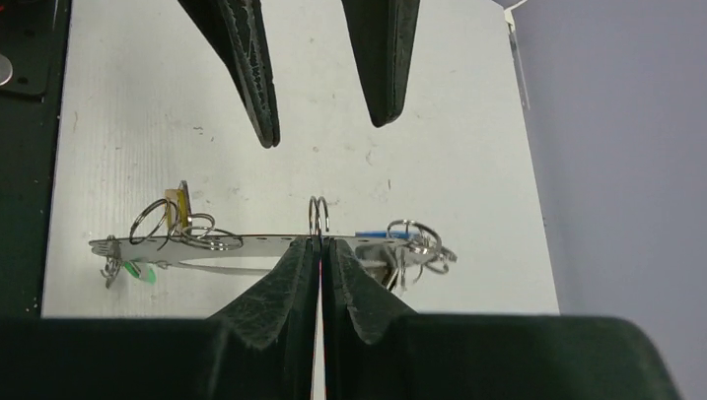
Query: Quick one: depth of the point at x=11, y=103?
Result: 289 mm, roughly.
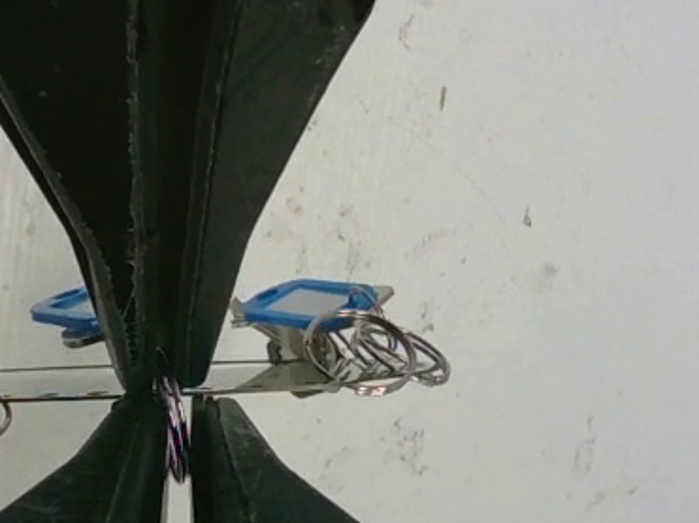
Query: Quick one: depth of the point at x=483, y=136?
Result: 485 mm, roughly.
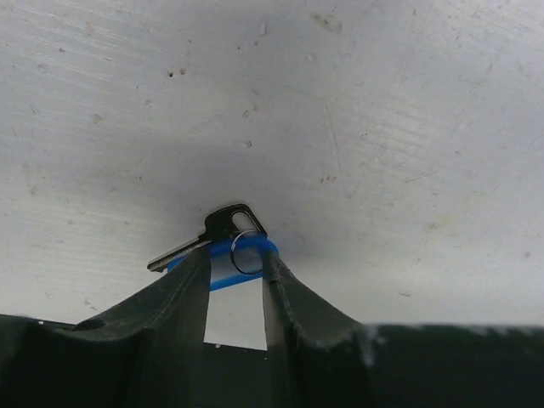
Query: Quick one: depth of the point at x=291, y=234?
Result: 155 mm, roughly.
